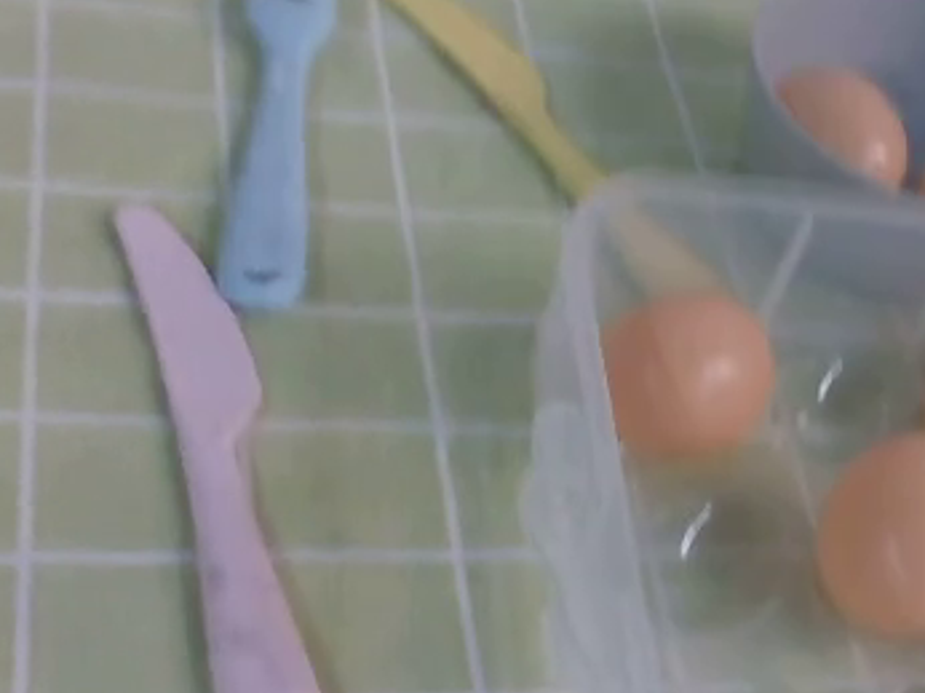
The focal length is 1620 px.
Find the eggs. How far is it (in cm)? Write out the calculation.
Position in the image: (910, 533)
Edges: (910, 434), (910, 635)
Size in the image = 635 - 434 = 201 px
True size ≈ 4.8 cm
Distance = focal length * true size / size in the image = 1620 * 4.8 / 201 = 38.7 cm
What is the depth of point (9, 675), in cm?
33.7
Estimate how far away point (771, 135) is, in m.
0.463
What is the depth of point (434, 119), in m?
0.480
